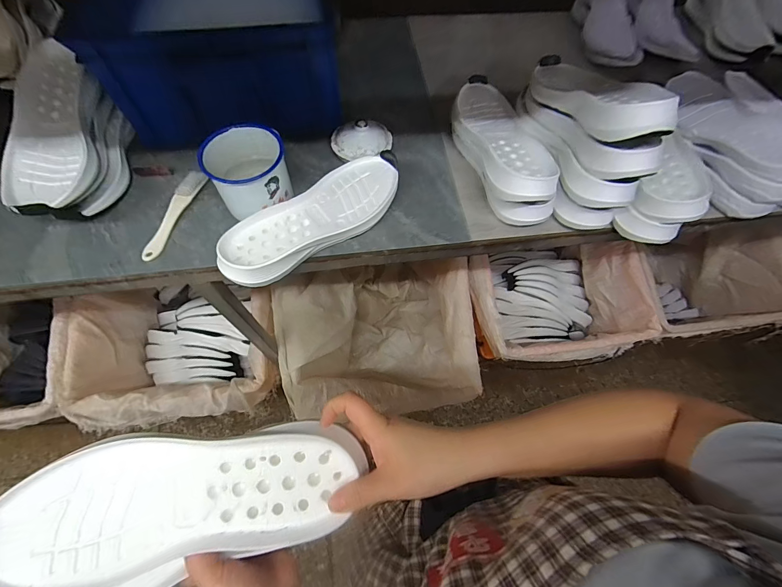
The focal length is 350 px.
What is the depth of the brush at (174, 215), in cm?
51.5
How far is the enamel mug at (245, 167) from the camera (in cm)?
49.6
